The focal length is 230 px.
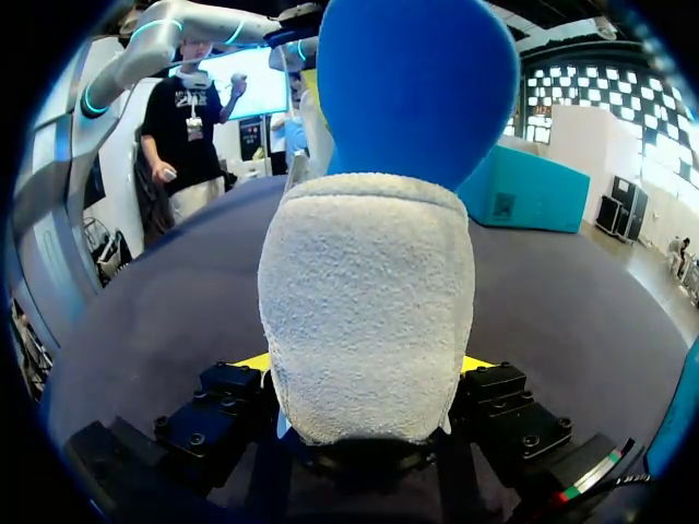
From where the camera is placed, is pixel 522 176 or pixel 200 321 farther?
pixel 522 176

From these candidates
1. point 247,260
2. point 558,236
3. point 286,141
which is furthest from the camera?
point 286,141

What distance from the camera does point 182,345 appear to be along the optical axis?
0.457 feet

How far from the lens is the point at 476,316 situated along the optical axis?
17.7cm

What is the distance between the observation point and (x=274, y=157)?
3.034m

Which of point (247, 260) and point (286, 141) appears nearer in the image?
point (247, 260)

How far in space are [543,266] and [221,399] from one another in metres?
0.346

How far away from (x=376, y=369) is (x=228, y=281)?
0.224 meters

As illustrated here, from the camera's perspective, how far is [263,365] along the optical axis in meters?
0.084

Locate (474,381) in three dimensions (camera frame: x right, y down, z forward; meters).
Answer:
(0.039, 0.041, 0.068)

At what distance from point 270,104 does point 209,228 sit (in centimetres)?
163.5

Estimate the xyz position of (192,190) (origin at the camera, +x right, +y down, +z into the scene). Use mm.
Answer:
(-830, -377, 833)

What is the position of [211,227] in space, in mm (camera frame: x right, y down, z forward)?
(-294, -78, 365)

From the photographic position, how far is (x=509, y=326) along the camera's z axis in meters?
0.162

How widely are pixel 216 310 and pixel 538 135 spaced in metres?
7.065

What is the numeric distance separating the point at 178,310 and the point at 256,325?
102 millimetres

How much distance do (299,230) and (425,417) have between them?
0.063 metres

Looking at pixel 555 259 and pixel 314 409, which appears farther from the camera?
pixel 555 259

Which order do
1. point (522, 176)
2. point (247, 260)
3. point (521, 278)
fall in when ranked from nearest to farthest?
point (521, 278)
point (247, 260)
point (522, 176)

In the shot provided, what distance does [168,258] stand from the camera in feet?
0.877

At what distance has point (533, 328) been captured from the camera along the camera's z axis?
157mm

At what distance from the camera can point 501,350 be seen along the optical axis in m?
0.142

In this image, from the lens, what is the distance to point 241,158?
3.822 meters
